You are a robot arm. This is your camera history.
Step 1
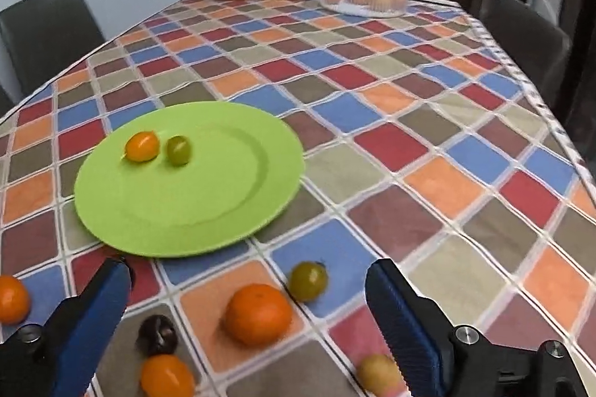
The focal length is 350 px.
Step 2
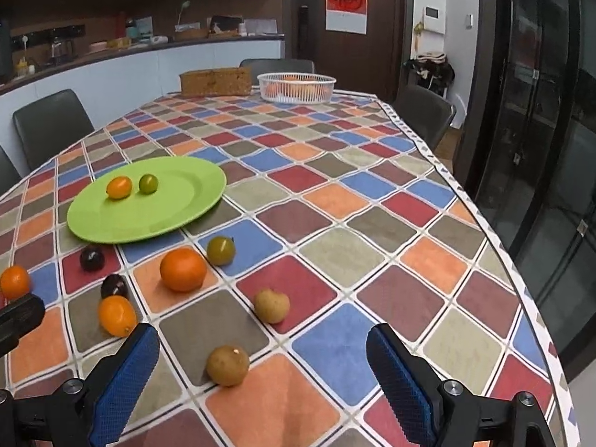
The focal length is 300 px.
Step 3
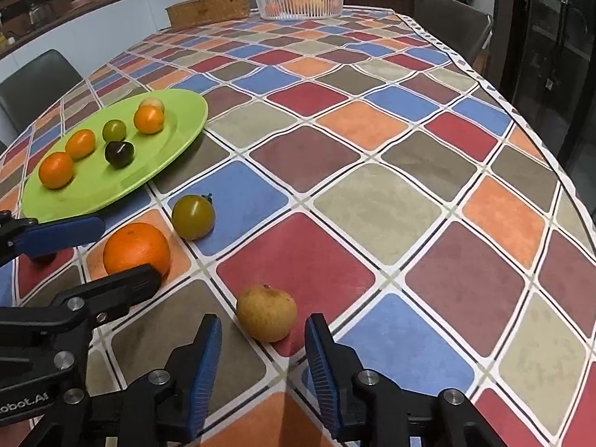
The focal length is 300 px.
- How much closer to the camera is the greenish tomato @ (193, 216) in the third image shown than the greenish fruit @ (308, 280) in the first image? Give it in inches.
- 1.9 in.
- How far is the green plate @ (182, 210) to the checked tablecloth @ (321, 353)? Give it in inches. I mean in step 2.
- ~9.0 in.
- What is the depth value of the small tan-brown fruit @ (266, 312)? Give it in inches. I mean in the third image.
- ~4.9 in.
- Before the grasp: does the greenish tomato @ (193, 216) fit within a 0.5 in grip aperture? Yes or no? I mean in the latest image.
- No.
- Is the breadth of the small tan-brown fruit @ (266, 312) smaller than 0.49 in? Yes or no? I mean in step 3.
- No.
